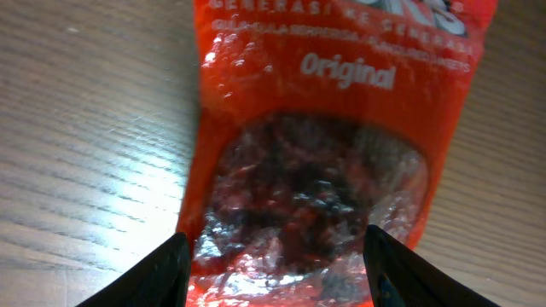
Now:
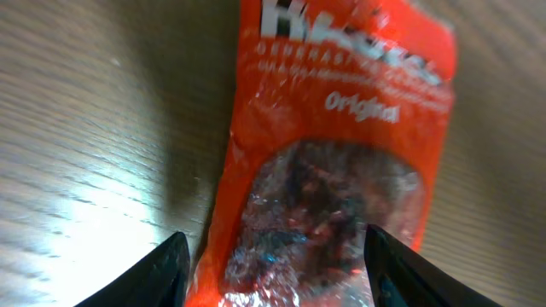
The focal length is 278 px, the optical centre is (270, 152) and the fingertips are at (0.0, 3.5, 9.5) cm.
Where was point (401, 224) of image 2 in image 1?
[395, 211]
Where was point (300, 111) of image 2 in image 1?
[271, 78]
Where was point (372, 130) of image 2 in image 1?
[359, 99]
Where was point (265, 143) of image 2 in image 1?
[231, 118]
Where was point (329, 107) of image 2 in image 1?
[306, 71]
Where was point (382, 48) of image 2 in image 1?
out of view
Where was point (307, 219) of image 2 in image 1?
[285, 202]
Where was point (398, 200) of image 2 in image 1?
[392, 184]
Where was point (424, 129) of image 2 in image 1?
[432, 95]
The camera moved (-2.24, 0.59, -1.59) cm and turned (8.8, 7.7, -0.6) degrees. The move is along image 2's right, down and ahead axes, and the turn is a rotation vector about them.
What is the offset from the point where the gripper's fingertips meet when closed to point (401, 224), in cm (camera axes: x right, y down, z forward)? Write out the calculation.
In image 1: (395, 211)
Lens distortion: small
Without the rotation = (395, 211) rotated by (-8.8, -7.7, 0.6) degrees = (356, 254)
Disparity in x = 356 − 401 = -45 px
Pixels from centre = 356 − 270 = 86 px
Depth = (focal length × move right − pixels from centre × move ahead) ÷ disparity = (278 × (-2.24) − 86 × (-1.59)) ÷ (-45) = (-622.72 − (-136.74)) ÷ (-45) = -485.98 ÷ (-45) = 10.8 cm
Right of the camera = (x − centre x) × depth ÷ focal length = (401 − 270) × 10.8 ÷ 278 = 5.1 cm
Down from the camera = (y − centre y) × depth ÷ focal length = (224 − 152) × 10.8 ÷ 278 = 2.8 cm
Offset = (right, down, depth) − fingertips = (5.1, 2.8, 10.8) − (0.0, 3.5, 9.5) = (5.1, -0.7, 1.3) cm
Between the fingers? no
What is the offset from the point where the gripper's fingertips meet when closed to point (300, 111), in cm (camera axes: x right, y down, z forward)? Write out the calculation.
In image 1: (271, 78)
Lens distortion: small
Without the rotation = (271, 78) rotated by (-8.8, -7.7, 0.6) degrees = (234, 122)
Disparity in x = 234 − 300 = -66 px
Pixels from centre = 234 − 270 = -36 px
Depth = (focal length × move right − pixels from centre × move ahead) ÷ disparity = (278 × (-2.24) − (-36) × (-1.59)) ÷ (-66) = (-622.72 − 57.24) ÷ (-66) = -679.96 ÷ (-66) = 10.3 cm
Right of the camera = (x − centre x) × depth ÷ focal length = (300 − 270) × 10.3 ÷ 278 = 1.1 cm
Down from the camera = (y − centre y) × depth ÷ focal length = (111 − 152) × 10.3 ÷ 278 = -1.5 cm
Offset = (right, down, depth) − fingertips = (1.1, -1.5, 10.3) − (0.0, 3.5, 9.5) = (1.1, -5.0, 0.8) cm
Between the fingers? no
